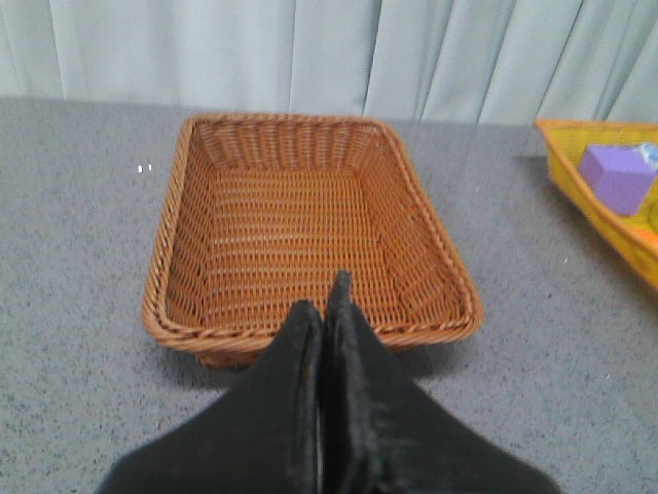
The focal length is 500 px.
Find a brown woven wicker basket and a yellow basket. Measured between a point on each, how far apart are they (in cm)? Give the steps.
Brown woven wicker basket: at (280, 201), depth ~ 55.0 cm
Yellow basket: at (568, 138), depth ~ 66.2 cm
Difference across the image ~ 37.5 cm
Depth difference = 66.2 - 55.0 = 11.2 cm
Distance = sqrt(difference across the image**2 + depth difference**2) = sqrt(37.5**2 + 11.2**2) = 39.1 cm
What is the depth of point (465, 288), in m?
0.385
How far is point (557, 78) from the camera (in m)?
0.780
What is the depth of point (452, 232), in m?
0.559
